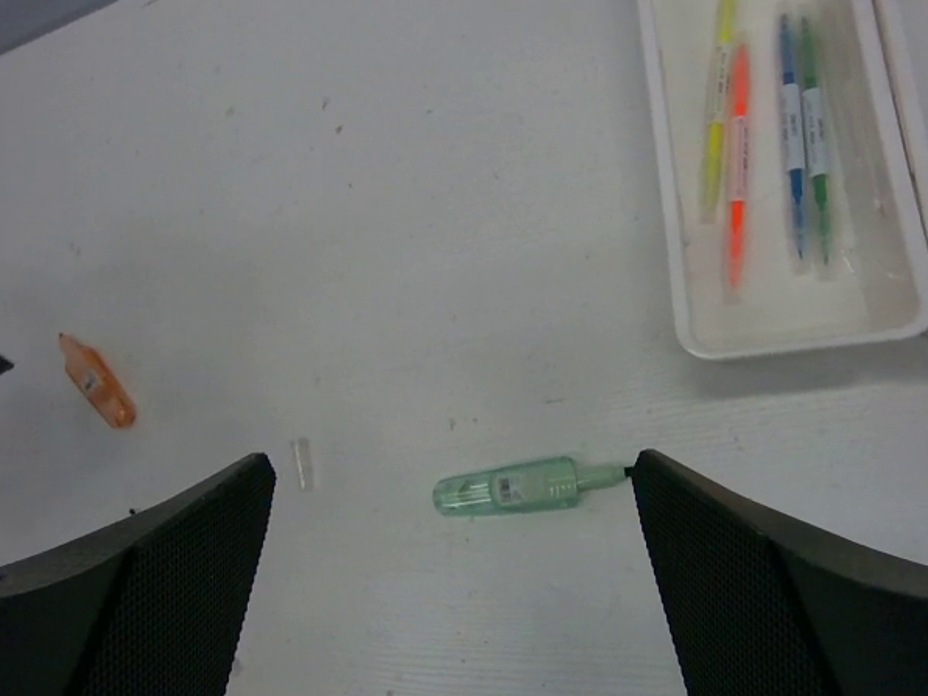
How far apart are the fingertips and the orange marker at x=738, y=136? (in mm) 279 mm.
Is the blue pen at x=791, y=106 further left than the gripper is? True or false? False.
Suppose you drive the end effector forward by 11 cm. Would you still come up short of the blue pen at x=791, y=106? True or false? True.
